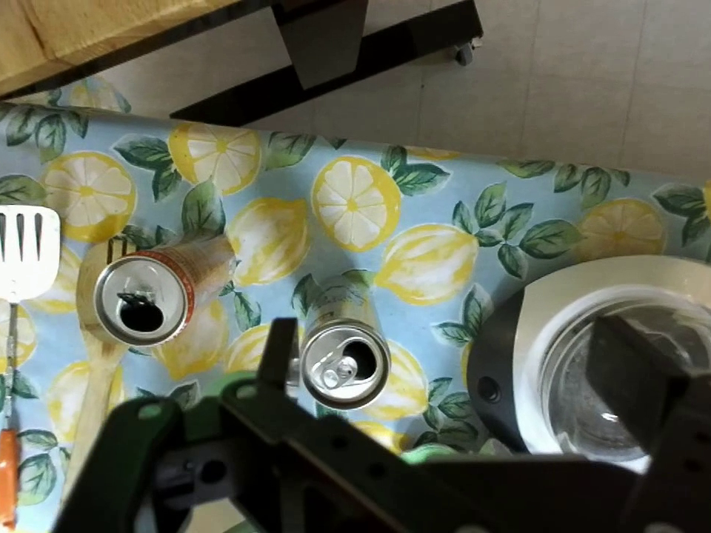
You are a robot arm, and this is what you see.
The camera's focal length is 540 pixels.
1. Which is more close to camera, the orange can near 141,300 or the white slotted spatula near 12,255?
It looks like the orange can is nearer.
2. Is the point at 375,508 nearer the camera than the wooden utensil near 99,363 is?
yes
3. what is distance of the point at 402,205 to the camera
It's roughly 46.3 cm from the lens.
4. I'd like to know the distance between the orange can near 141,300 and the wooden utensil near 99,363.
roughly 19.8 cm
